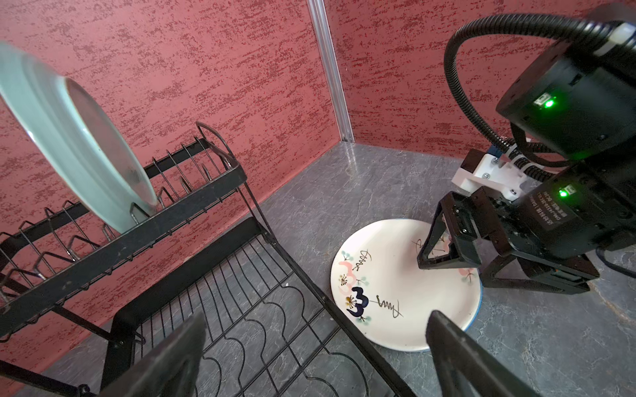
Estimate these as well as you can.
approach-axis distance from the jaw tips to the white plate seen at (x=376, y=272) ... 8 inches
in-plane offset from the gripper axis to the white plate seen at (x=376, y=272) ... 4 inches to the right; 7 inches down
